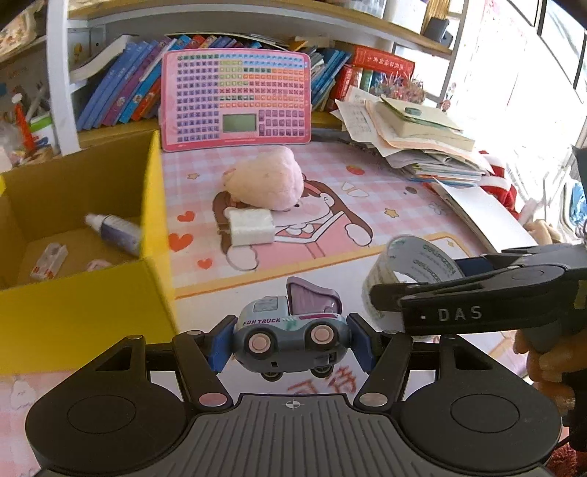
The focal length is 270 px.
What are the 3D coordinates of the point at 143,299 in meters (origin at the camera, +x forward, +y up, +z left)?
(0.151, -0.029, 0.094)

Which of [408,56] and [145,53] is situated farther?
[408,56]

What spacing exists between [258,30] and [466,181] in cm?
65.8

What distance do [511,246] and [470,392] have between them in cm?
50.1

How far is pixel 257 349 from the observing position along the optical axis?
118 millimetres

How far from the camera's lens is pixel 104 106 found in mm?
432

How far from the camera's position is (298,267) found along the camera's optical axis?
30.9 centimetres

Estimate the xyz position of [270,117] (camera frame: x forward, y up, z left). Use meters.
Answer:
(0.521, 0.281, 0.049)

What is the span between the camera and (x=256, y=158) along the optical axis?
0.342 m

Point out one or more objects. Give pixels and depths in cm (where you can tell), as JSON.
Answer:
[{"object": "plush toy", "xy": [264, 179], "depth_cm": 33.1}, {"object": "packet", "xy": [50, 257]}, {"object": "tube", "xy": [113, 229], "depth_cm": 26.3}, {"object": "toy truck", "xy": [289, 336], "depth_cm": 12.0}]

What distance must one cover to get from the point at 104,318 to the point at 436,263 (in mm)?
269

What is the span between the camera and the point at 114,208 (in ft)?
0.987

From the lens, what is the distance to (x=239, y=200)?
36.3 centimetres

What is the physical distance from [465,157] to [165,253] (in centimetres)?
57.0

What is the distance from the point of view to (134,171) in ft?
0.921

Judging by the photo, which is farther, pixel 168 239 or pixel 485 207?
pixel 485 207

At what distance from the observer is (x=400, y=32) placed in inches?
18.21

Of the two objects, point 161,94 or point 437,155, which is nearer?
point 161,94
